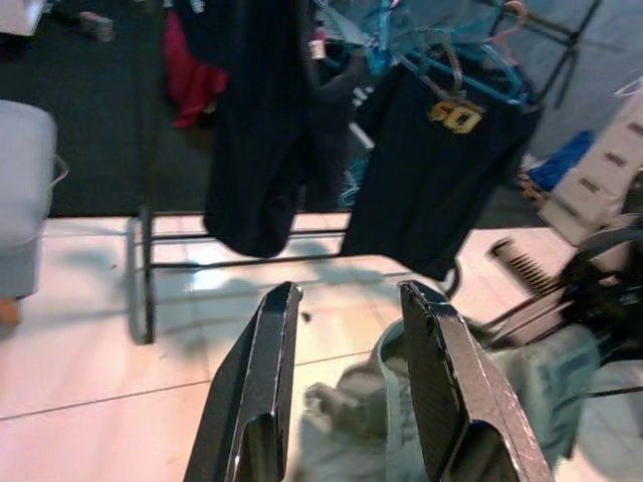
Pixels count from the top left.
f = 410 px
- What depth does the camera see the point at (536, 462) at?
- approximately 6.2 centimeters
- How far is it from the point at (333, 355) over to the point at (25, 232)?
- approximately 71.7 centimeters
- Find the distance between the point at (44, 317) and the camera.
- approximately 90.3 centimeters
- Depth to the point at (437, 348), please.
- approximately 8.2 centimeters
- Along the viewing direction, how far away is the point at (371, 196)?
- approximately 106.6 centimeters
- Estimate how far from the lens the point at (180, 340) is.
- approximately 95.6 centimeters
